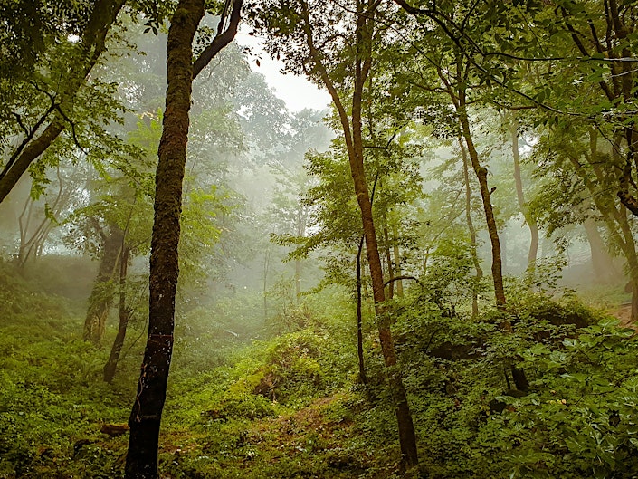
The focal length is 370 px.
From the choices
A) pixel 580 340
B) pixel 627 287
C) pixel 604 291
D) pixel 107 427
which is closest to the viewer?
pixel 580 340

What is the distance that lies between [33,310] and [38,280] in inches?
218

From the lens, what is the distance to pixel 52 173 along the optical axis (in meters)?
29.7

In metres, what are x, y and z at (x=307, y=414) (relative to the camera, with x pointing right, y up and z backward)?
(-0.30, -4.52, -9.52)

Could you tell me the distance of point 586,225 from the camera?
23534 mm

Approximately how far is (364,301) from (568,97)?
8.11 metres

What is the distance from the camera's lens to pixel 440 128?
24.8 feet

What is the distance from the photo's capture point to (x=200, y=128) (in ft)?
65.8

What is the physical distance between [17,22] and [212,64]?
22.6 metres

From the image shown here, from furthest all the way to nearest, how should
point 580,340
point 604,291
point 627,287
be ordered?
point 604,291
point 627,287
point 580,340

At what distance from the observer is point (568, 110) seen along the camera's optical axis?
279 centimetres

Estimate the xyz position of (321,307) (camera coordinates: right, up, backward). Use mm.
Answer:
(143, -3288, -17828)

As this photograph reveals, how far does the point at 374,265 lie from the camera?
21.5 ft

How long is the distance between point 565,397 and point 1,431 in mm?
7780

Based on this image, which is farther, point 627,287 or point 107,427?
point 627,287

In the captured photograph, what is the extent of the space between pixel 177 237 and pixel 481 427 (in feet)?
16.3

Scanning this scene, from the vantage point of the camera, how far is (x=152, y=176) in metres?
8.23

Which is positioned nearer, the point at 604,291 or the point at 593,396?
the point at 593,396

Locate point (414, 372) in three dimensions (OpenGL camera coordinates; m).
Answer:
(1.65, -2.31, -6.36)

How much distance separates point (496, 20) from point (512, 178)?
2250 centimetres

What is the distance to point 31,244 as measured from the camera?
864 inches

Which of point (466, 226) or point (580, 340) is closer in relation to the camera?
point (580, 340)

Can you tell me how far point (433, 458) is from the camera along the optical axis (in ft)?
18.5
